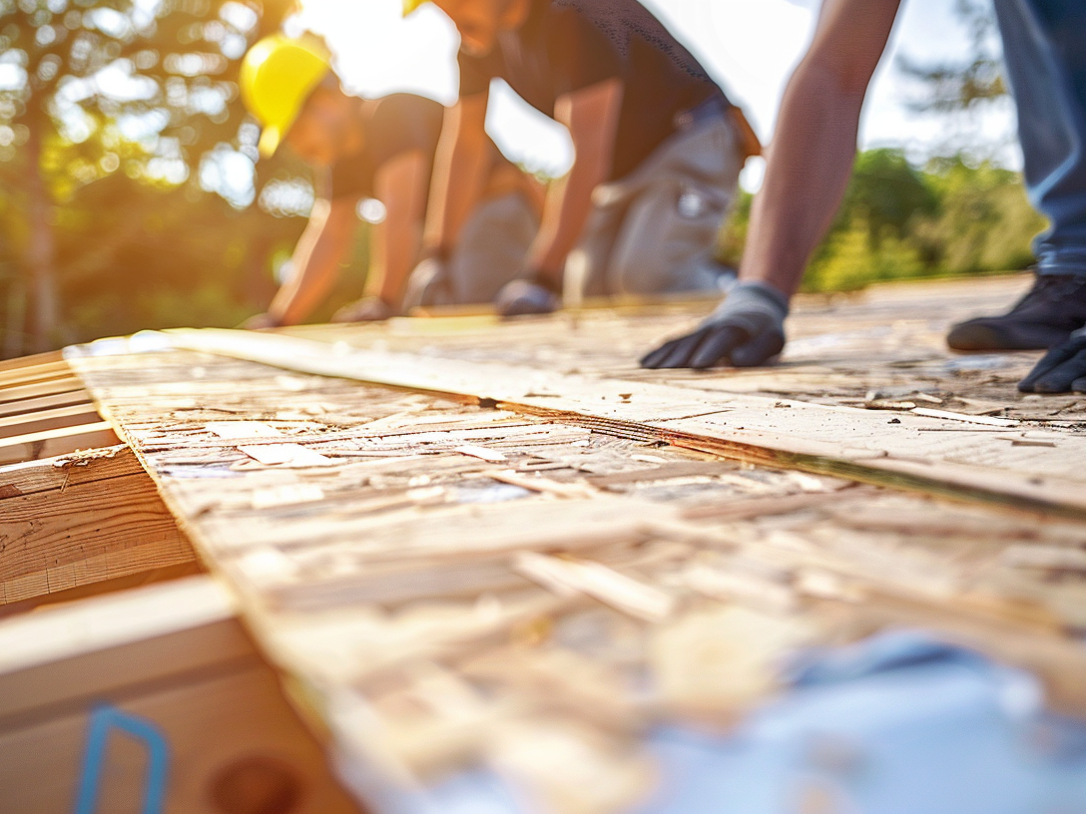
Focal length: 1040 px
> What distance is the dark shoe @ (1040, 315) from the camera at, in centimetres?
It's roughly 114.2 cm from the lens.
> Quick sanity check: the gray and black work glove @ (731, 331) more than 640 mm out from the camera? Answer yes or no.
yes
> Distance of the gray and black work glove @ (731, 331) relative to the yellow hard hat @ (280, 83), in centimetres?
Looks like 193.7 cm.
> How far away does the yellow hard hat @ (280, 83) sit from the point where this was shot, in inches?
I'd say 104.6 in.
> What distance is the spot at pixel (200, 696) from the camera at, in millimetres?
It's about 588 mm away.
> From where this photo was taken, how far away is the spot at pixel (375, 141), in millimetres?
Around 2778 mm.
